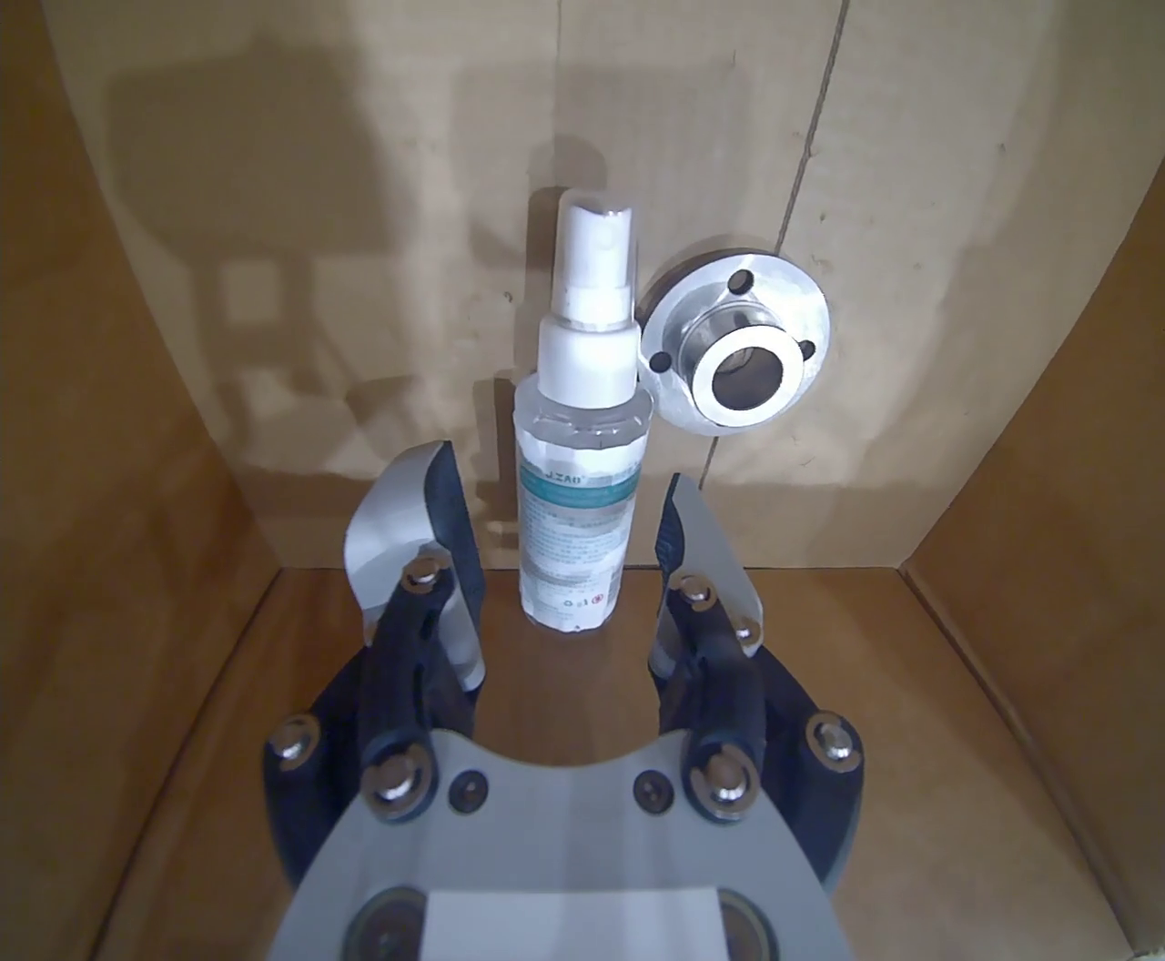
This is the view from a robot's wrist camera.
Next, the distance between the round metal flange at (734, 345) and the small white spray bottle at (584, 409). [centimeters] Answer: Approx. 4.2 cm
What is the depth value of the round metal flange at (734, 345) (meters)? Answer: Approx. 0.112 m
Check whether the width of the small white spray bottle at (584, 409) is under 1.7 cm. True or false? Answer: False
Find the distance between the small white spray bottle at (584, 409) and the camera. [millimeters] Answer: Approx. 113 mm
